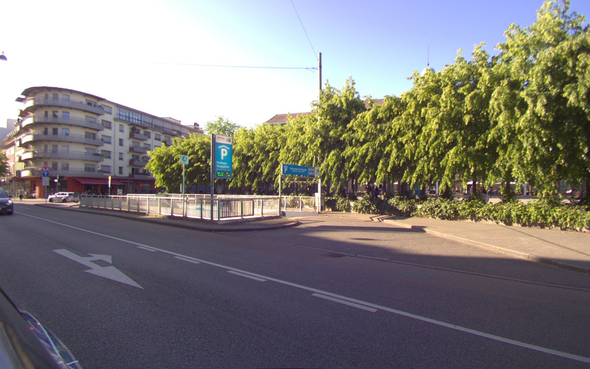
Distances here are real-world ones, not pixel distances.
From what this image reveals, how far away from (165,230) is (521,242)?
12250 millimetres

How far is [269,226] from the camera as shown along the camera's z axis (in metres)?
12.9

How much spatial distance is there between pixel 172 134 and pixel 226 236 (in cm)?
7359

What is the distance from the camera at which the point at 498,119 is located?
1098 cm

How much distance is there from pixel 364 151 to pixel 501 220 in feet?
23.8

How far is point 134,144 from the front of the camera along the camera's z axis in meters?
66.1

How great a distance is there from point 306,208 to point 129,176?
53306mm

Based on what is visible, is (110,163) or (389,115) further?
(110,163)

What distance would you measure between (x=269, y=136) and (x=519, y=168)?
19.4 metres

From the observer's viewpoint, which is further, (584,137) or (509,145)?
(509,145)

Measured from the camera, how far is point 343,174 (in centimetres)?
1881

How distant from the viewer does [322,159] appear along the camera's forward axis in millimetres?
21084

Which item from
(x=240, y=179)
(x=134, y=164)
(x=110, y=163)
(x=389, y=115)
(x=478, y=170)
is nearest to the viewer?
(x=478, y=170)

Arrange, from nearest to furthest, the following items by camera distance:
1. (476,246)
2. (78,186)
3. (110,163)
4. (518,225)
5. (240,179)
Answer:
(476,246)
(518,225)
(240,179)
(78,186)
(110,163)

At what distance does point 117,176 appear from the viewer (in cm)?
6135

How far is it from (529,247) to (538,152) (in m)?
7.18

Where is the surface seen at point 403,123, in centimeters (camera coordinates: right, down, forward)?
(555, -284, 1506)

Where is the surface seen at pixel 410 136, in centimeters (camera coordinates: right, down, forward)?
(591, -223, 1511)

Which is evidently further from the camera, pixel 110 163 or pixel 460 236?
pixel 110 163

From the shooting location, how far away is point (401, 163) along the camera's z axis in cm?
1523

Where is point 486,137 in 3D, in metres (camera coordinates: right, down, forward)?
(7.81, -1.78, 12.19)

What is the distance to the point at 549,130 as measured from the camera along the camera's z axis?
10.3 meters

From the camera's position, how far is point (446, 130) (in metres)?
13.4
